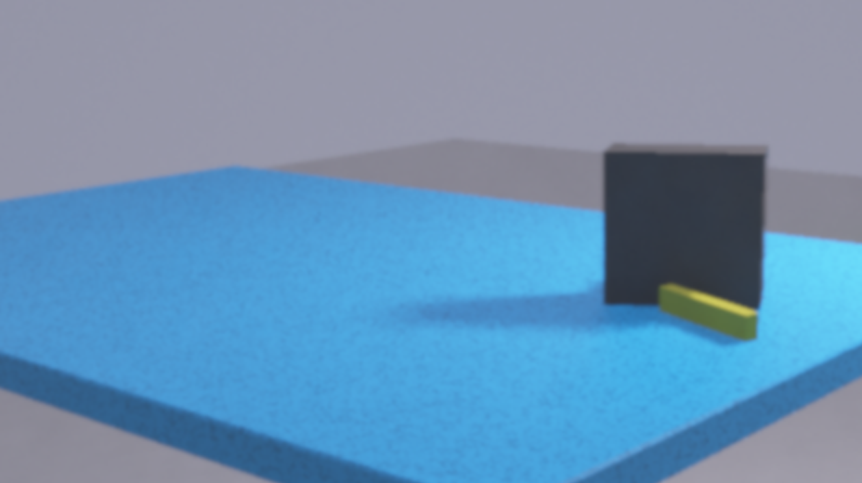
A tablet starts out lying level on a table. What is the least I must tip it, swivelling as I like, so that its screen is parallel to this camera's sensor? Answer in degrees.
Around 79 deg
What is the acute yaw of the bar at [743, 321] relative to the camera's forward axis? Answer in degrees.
Around 25 deg
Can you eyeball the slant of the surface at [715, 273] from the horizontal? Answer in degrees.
Around 90 deg
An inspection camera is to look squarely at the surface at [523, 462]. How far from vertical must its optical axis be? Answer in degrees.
Around 0 deg
